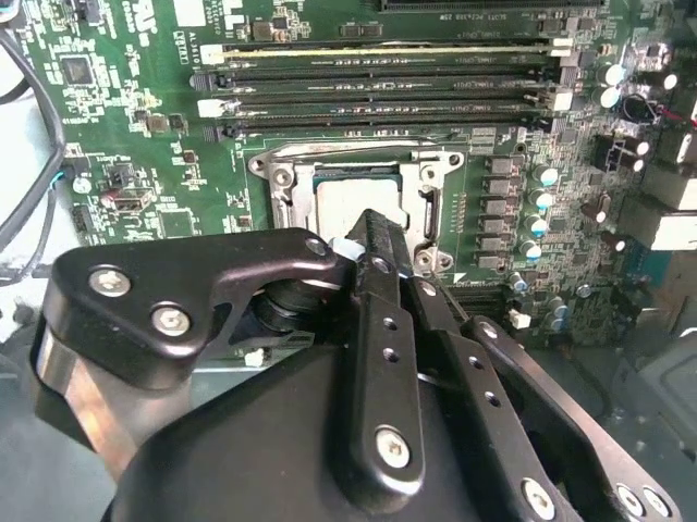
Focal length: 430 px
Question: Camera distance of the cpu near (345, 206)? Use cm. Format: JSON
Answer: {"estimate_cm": 21.2}

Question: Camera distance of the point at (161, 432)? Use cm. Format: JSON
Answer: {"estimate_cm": 6.0}

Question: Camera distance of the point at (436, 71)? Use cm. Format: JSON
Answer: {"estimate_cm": 18.9}

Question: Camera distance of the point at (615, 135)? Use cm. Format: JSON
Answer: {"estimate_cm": 20.6}

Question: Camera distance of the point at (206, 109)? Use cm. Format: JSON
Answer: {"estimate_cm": 18.0}

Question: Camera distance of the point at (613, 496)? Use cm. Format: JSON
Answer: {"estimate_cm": 7.6}

